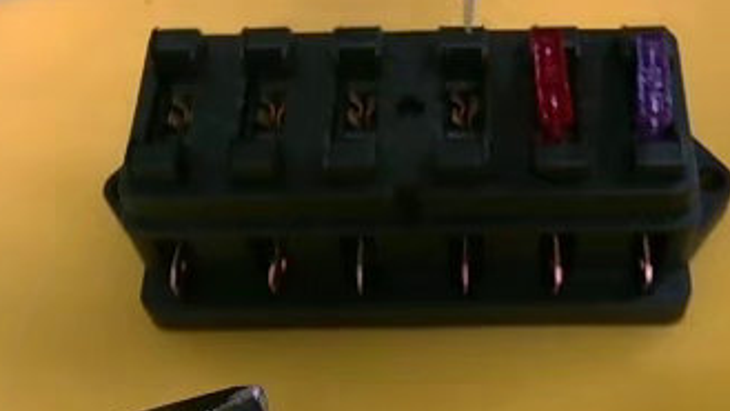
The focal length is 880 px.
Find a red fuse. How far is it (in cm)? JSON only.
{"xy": [549, 43], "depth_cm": 14.0}
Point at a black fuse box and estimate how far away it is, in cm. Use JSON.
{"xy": [345, 176], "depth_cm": 13.2}
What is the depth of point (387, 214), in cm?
13.4
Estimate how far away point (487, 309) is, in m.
0.147
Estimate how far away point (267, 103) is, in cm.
14.2
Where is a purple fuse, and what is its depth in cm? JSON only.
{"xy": [655, 81], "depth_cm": 13.7}
